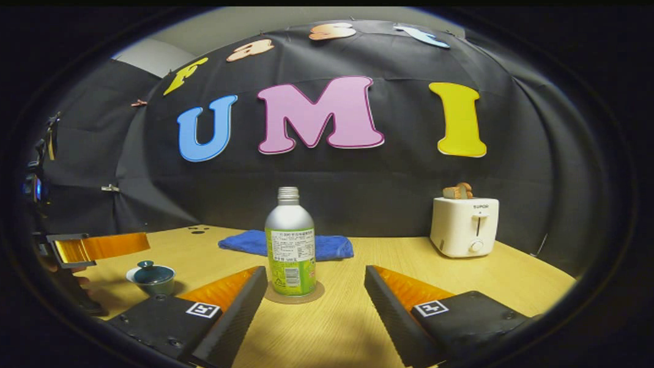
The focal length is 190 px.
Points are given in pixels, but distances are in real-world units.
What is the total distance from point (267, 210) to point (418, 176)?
1.493 ft

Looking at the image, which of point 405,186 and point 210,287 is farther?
point 405,186

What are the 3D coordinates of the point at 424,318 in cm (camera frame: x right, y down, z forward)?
(4.8, 6.6, 5.1)

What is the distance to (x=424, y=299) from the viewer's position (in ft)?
0.238

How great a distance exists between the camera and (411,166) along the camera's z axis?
45.9 cm

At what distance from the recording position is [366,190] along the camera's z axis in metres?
0.486

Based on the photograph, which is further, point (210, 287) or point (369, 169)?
point (369, 169)

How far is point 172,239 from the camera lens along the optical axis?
0.407 m

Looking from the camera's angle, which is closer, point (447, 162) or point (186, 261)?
point (186, 261)

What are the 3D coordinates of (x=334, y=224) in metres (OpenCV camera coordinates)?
(0.021, 0.128, 0.508)

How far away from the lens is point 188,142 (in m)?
0.545

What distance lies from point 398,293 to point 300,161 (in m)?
0.459

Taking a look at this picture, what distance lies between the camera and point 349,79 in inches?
18.07

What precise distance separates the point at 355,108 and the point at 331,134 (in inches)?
4.41

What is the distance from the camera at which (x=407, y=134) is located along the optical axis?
0.453 meters

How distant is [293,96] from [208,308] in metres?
0.568

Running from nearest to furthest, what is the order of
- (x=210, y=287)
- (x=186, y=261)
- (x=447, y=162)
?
(x=210, y=287), (x=186, y=261), (x=447, y=162)

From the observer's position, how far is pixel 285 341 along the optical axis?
104 mm

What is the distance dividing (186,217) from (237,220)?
0.933 ft

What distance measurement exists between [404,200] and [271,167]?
38.6 cm

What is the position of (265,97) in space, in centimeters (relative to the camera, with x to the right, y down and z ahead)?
(-18.3, -32.1, 49.7)

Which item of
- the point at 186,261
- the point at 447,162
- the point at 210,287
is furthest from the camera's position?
the point at 447,162

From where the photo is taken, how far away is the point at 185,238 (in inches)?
16.67
